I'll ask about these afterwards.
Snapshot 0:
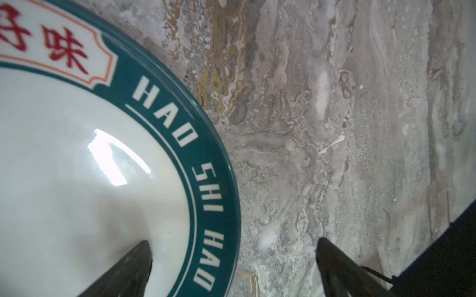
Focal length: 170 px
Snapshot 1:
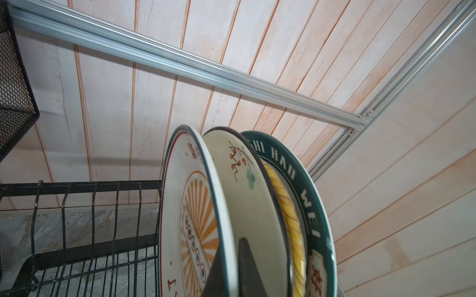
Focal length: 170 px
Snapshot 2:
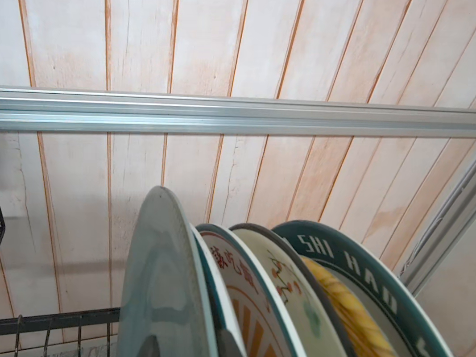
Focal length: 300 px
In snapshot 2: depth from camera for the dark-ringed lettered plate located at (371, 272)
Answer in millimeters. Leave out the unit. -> 160
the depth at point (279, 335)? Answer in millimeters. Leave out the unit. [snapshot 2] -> 114
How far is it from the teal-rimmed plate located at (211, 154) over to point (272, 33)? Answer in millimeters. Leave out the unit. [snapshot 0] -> 84
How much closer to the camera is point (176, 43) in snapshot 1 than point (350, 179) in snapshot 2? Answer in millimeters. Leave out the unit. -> 246
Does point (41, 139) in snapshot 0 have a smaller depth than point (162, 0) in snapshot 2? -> yes
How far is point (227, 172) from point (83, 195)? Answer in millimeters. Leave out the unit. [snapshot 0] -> 75
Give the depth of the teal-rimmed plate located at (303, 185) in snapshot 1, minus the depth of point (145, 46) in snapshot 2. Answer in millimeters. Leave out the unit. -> -170
